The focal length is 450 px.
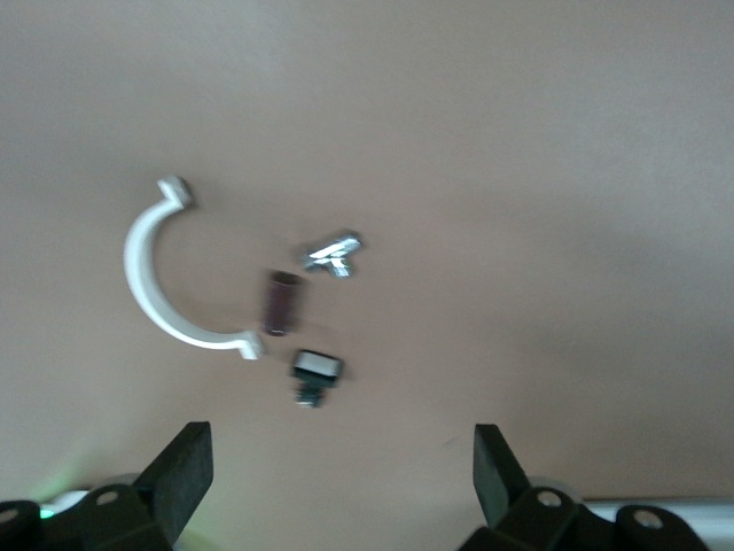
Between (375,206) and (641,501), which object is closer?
(375,206)

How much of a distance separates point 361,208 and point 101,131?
0.261m

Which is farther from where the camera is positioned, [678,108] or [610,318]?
[610,318]

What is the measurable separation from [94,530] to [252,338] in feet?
1.290

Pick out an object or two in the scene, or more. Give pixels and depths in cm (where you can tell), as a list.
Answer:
- white half-ring clamp (155,288)
- metal fitting (333,255): 43.0 cm
- brown cylinder (281,302): 44.7 cm

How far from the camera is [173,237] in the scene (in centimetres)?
45.5

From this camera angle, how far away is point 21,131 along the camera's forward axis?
1.409 feet

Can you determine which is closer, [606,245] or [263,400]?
[606,245]

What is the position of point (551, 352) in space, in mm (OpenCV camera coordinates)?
(189, 76, 463)

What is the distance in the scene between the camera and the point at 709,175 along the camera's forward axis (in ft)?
1.278

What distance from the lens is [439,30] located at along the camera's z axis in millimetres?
369

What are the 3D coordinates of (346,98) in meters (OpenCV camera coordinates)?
(-0.021, -0.162, 0.393)

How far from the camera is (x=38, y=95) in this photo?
0.416 metres

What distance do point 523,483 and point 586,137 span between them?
0.358 m

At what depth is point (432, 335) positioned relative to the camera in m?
0.468

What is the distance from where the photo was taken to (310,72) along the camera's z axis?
389 millimetres

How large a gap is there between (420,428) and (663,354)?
26.8cm

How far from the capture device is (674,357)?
45.3 centimetres
